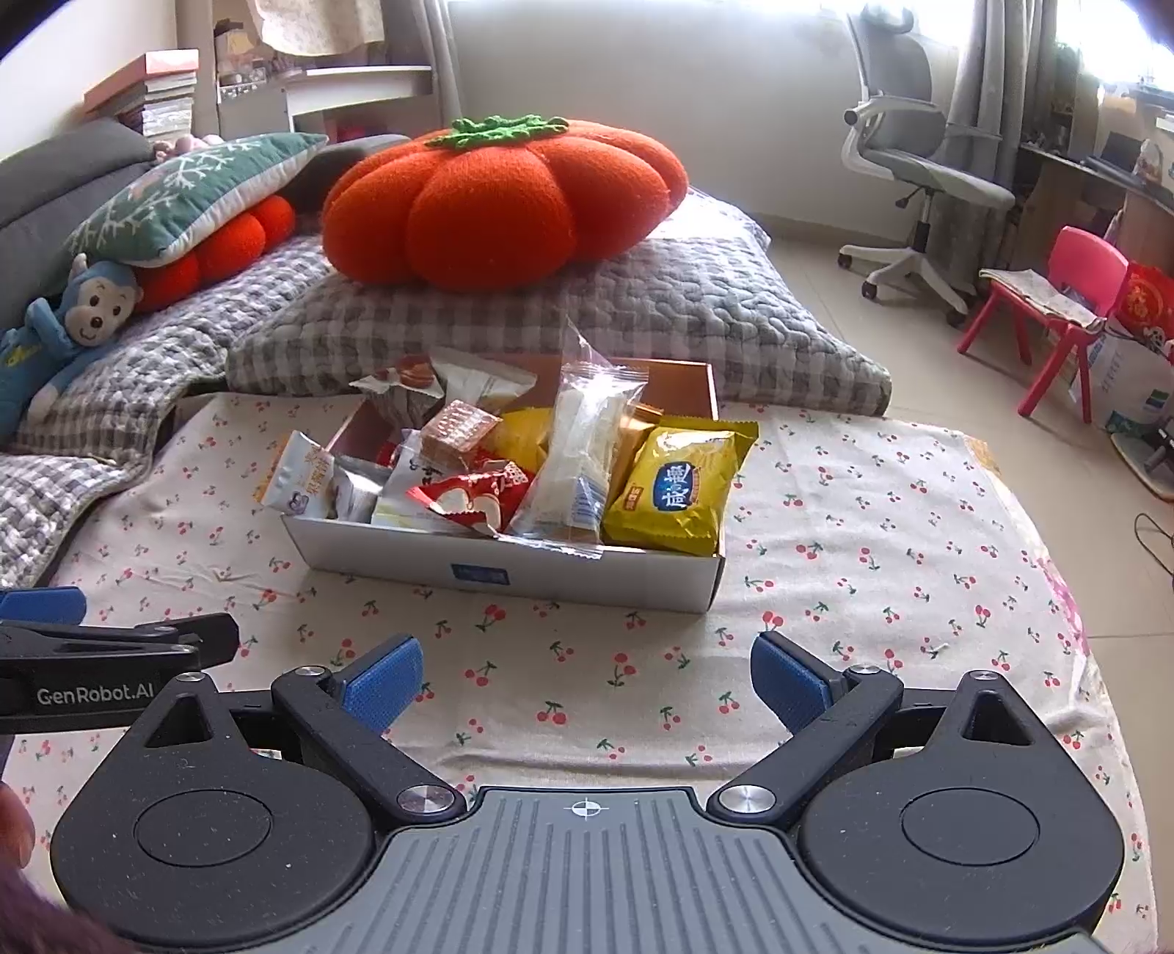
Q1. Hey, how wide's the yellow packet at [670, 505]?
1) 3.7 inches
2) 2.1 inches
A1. 2

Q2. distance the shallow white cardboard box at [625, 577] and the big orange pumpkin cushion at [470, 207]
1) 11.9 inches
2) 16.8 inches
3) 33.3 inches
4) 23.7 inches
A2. 1

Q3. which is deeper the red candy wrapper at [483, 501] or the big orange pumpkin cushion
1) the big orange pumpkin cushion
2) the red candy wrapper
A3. 1

